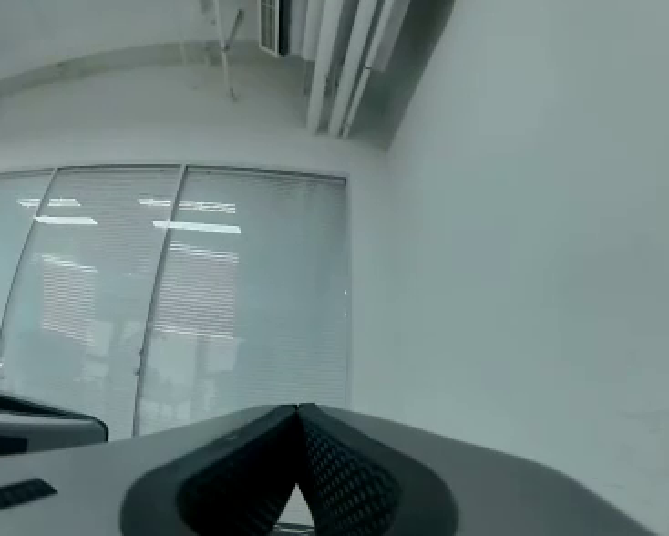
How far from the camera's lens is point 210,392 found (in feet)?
4.033

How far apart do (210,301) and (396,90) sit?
184.5 centimetres

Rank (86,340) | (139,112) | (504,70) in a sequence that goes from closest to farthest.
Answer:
(504,70) < (86,340) < (139,112)

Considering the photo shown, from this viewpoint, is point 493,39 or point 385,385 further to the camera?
point 385,385

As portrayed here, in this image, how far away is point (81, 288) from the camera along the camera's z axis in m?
1.227

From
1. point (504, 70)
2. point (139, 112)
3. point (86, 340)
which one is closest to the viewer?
point (504, 70)

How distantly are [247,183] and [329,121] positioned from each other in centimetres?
80.2

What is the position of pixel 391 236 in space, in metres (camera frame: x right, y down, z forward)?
(0.350, -0.197, 1.691)

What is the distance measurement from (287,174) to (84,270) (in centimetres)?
141.3

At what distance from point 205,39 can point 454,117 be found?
1.911m

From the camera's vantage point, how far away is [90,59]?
162.0 cm

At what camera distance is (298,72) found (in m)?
2.095

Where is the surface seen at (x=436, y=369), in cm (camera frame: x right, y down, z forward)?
(43.3, 42.2, 109.7)

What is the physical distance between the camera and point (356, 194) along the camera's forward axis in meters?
1.753

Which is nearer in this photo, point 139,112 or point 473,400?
point 473,400

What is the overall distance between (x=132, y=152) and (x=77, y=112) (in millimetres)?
923

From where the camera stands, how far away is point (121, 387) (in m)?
1.122

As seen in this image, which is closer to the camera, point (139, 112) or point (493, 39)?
point (493, 39)

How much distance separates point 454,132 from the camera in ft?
3.545

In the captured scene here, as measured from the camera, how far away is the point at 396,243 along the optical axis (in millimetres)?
1648

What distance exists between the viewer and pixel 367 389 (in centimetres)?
136.8

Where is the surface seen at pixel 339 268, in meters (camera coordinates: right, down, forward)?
(0.032, 0.005, 1.584)

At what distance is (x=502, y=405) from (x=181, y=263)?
5.233 feet
